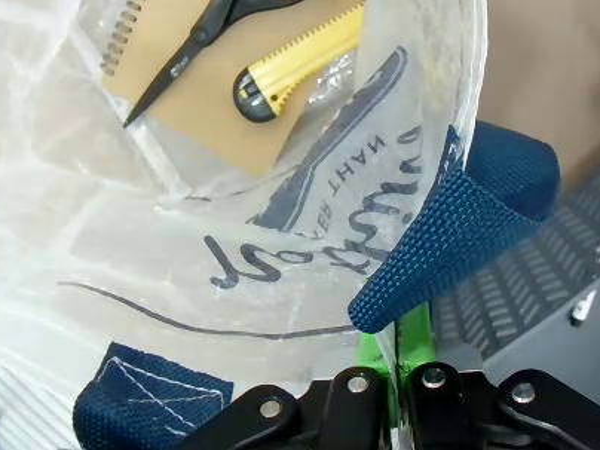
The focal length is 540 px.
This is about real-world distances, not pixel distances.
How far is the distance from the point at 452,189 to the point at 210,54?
10.91 inches

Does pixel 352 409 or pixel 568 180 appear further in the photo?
pixel 568 180

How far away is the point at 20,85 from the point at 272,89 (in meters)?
0.197

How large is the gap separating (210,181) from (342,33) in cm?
13.9

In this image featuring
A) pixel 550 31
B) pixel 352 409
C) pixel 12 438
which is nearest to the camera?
pixel 352 409

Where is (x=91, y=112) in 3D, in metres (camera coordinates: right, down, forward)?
(-0.155, -0.081, 0.373)

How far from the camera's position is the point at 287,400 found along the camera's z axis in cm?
10.4

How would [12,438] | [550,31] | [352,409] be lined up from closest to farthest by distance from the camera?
[352,409] → [550,31] → [12,438]

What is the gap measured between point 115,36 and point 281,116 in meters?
0.135

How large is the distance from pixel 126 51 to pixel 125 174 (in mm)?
90

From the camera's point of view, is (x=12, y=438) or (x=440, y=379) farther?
(x=12, y=438)

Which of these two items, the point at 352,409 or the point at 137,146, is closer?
the point at 352,409

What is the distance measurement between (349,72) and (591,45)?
17.5 centimetres

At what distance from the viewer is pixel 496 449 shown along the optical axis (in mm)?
97

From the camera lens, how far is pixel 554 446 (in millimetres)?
86

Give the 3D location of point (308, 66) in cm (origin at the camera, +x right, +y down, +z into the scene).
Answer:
(0.4, -10.0, 33.2)

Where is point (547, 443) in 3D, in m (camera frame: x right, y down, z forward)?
(0.045, 0.041, 0.087)

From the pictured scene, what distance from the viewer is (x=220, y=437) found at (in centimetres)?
9.6

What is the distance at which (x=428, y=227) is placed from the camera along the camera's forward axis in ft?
0.364

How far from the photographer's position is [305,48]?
32.8 centimetres

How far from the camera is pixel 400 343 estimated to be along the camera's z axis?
0.399 feet

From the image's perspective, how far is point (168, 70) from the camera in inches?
13.69

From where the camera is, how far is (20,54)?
352 millimetres
